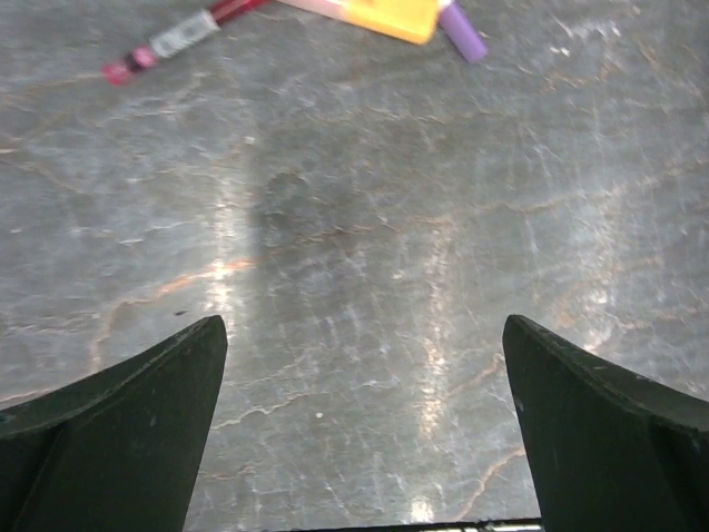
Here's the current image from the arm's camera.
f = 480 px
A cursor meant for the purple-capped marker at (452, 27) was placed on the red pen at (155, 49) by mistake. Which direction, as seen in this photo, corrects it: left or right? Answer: right
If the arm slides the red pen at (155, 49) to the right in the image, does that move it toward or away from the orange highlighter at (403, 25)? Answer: toward
